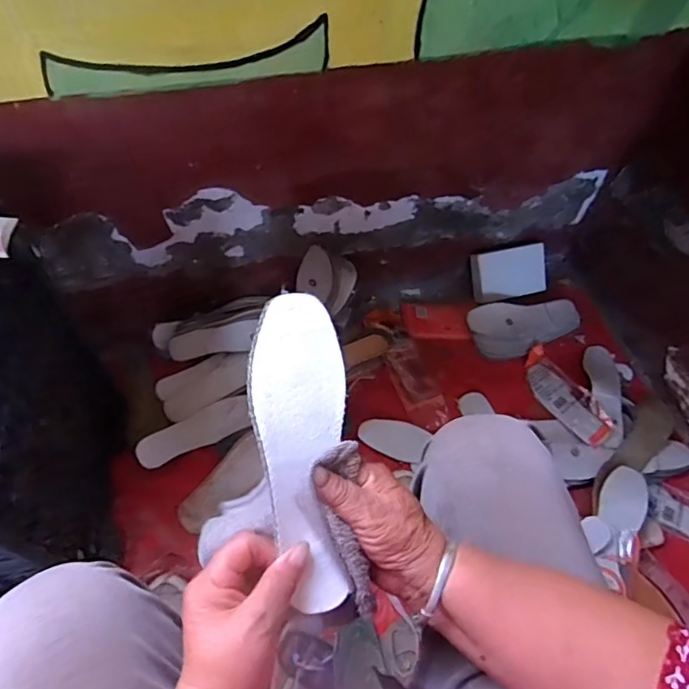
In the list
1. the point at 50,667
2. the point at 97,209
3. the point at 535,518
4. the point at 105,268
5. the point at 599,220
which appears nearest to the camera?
the point at 50,667

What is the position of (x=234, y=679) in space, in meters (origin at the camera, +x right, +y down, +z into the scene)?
(-0.062, 0.188, 0.296)

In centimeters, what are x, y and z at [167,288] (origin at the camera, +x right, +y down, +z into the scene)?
(-31.1, -9.9, 92.3)

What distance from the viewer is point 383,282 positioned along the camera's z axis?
3.633ft

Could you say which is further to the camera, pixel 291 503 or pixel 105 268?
pixel 105 268

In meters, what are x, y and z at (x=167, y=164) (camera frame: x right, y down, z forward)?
(-0.245, -0.250, 0.730)

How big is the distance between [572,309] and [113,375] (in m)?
0.898

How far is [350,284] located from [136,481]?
1.666 ft

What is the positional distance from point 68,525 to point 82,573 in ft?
1.170

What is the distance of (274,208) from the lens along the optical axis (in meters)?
0.850

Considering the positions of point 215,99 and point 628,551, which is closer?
point 215,99

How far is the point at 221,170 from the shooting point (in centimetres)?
75.8

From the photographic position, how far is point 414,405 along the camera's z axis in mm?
973

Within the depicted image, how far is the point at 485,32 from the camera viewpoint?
72.4 cm

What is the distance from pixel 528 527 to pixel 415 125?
625 millimetres

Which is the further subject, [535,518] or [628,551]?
[628,551]

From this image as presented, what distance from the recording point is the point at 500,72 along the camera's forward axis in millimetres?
763

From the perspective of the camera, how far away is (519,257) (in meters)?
1.089

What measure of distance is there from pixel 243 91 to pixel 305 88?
0.271 feet

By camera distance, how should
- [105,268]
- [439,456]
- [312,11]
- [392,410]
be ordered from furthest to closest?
[392,410], [105,268], [312,11], [439,456]

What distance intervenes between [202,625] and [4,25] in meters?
0.605

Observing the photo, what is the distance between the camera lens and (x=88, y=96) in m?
0.624

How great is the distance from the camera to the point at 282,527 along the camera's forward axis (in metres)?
0.356
